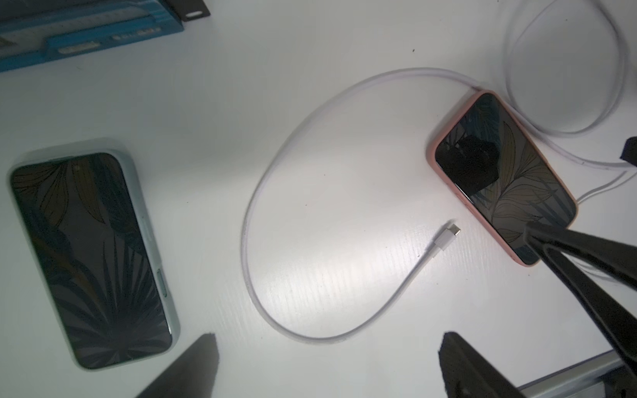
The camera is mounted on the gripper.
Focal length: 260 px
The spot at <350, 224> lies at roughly 22cm from the camera.
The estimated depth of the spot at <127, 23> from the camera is 16cm.
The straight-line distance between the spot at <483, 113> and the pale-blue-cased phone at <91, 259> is 31cm.
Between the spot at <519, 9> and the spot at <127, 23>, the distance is 29cm.
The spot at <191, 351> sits 8cm from the camera.
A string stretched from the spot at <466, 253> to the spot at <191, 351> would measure 23cm.
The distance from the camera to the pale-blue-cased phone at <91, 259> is 19cm.
